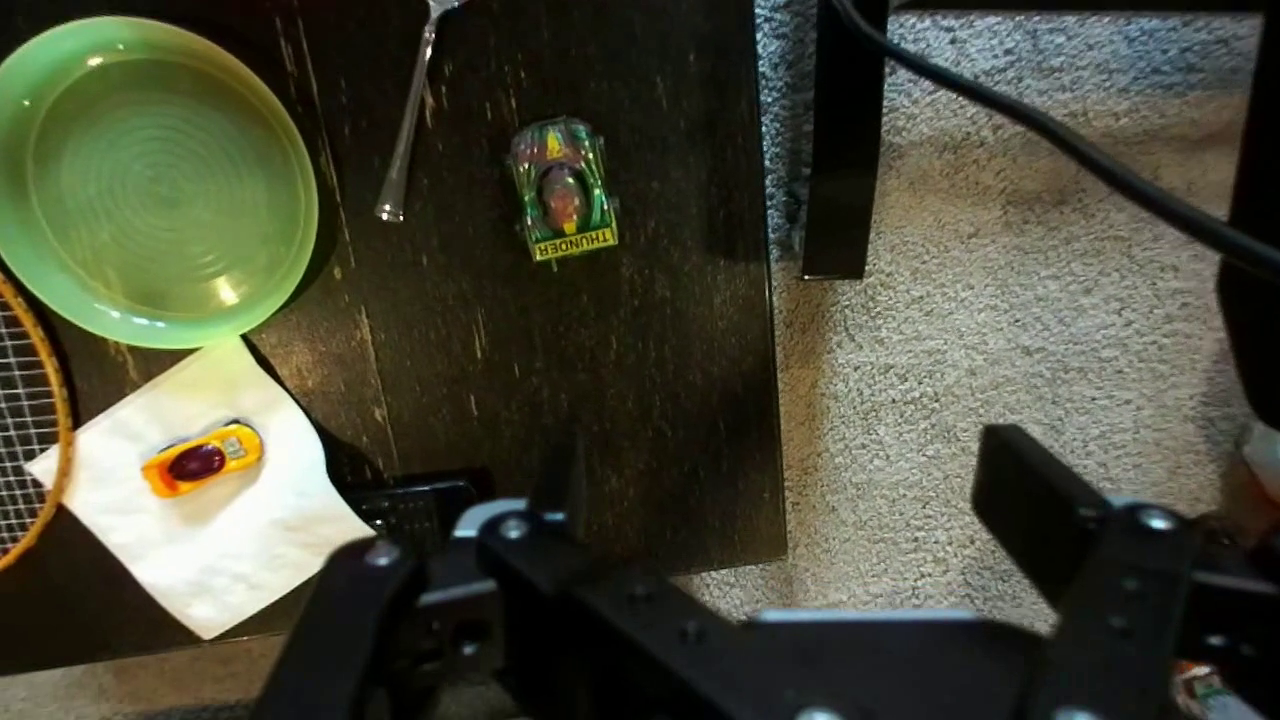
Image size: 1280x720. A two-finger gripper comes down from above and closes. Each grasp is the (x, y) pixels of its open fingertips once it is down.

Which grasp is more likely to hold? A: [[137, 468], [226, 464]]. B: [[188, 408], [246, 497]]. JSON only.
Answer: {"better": "B", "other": "finger_hits_object"}

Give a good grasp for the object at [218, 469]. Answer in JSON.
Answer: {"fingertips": [[188, 422], [230, 493]]}

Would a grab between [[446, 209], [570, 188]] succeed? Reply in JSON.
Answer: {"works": false, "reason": "finger_hits_object"}

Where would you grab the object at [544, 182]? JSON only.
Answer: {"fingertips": [[502, 196], [624, 174]]}

